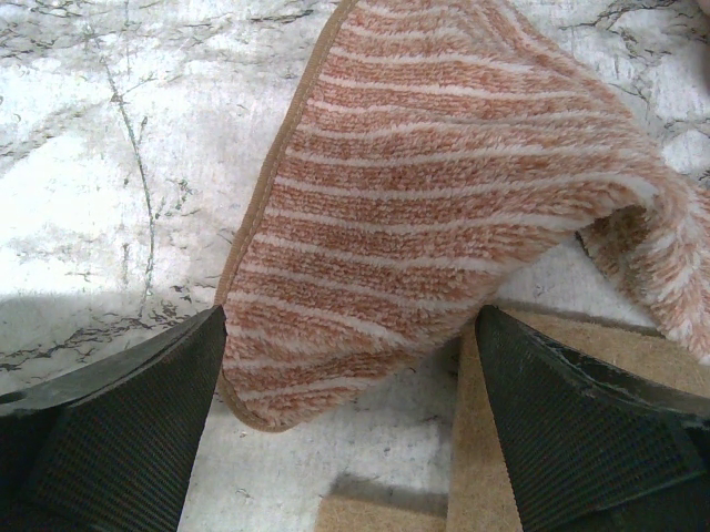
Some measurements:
Of pixel (453, 279) and pixel (571, 305), the one sitting further away is pixel (571, 305).
The distance of pixel (453, 279) from pixel (175, 77) is about 0.162 meters.
Between pixel (571, 305) and pixel (324, 418), the distance is 0.111 meters.
The distance between the lens and pixel (324, 418) is 0.169 meters.
The depth of pixel (105, 186) minus the depth of pixel (476, 95) comes out to 0.038 meters.
Comparing how far pixel (175, 77) and pixel (205, 400) are from the camera, the farther is pixel (175, 77).
The segment joining pixel (205, 400) and pixel (105, 186) has a length of 0.116 meters.
